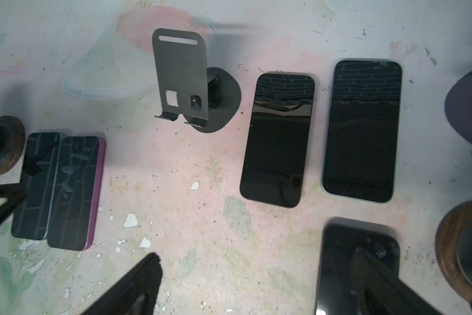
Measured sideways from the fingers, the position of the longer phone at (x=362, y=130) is 12.2cm right.
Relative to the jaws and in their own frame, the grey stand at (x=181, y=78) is 7.1cm left, 5.8cm up and 14.8cm forward.
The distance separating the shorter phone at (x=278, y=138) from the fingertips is 15.8cm.
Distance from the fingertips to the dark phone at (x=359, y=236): 15.4cm.
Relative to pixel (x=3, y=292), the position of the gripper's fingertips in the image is higher.
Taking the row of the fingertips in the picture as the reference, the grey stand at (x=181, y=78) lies above it.
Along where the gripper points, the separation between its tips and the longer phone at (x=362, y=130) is 13.9cm.
